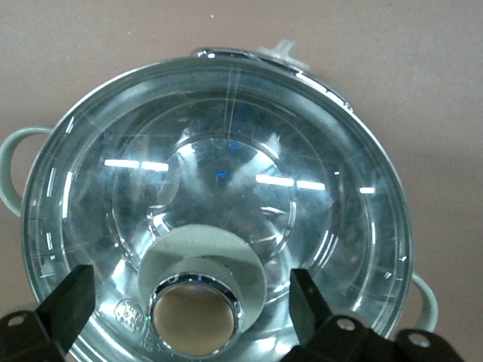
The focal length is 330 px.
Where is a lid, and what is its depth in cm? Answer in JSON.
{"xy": [230, 141], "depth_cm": 26.8}
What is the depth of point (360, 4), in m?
0.286
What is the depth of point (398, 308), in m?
0.199
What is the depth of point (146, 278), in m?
0.172
